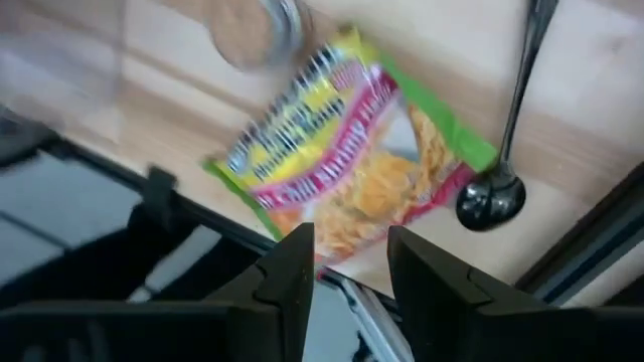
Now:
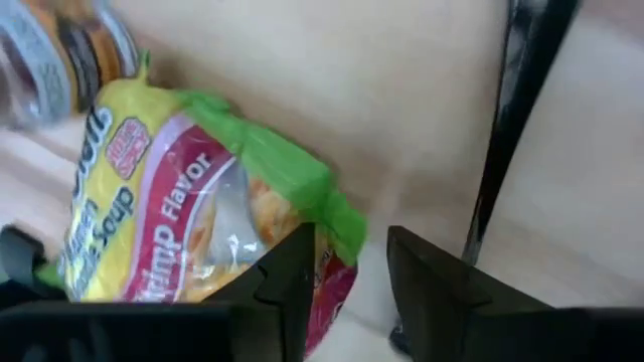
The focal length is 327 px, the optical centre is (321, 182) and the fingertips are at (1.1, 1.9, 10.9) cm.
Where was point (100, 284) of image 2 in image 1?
[297, 159]
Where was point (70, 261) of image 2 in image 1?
[266, 148]
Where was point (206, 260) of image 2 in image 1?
[378, 147]
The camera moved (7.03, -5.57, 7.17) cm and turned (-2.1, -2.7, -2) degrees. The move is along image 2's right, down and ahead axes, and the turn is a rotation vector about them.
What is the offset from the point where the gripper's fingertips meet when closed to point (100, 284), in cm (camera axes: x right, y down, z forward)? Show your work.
Same point in image 1: (297, 159)
Lens distortion: small
Corrected for the turn = (297, 159) rotated by (2.1, 2.7, 2) degrees = (313, 146)
Shift in x = 313 - 100 = 213 px
Pixels from centre = 313 - 321 = -8 px
Depth = (focal length * move right - pixels from centre * move ahead) / shift = (327 * 7.03 - (-8) * 7.17) / 213 = (2298.81 - (-57.36)) / 213 = 2356.17 / 213 = 11.1 cm
Right of the camera = (x - centre x) * depth / focal length = (100 - 321) * 11.1 / 327 = -7.5 cm
Down from the camera = (y - centre y) * depth / focal length = (284 - 182) * 11.1 / 327 = 3.5 cm
Offset = (right, down, depth) - fingertips = (-7.5, 3.5, 11.1) - (1.1, 1.9, 10.9) = (-8.6, 1.6, 0.2) cm
Is that point where the fingertips would close? no
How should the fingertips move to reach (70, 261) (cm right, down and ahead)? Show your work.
Same point in image 1: (266, 148)
Lens distortion: small
Corrected for the turn = (266, 148) rotated by (2.1, 2.7, 2) degrees = (283, 134)
Shift in x = 283 - 70 = 213 px
Pixels from centre = 283 - 321 = -38 px
Depth = (focal length * move right - pixels from centre * move ahead) / shift = (327 * 7.03 - (-38) * 7.17) / 213 = (2298.81 - (-272.46)) / 213 = 2571.27 / 213 = 12.1 cm
Right of the camera = (x - centre x) * depth / focal length = (70 - 321) * 12.1 / 327 = -9.3 cm
Down from the camera = (y - centre y) * depth / focal length = (261 - 182) * 12.1 / 327 = 2.9 cm
Offset = (right, down, depth) - fingertips = (-9.3, 2.9, 12.1) - (1.1, 1.9, 10.9) = (-10.4, 1.0, 1.2) cm
Is that point where the fingertips would close? no
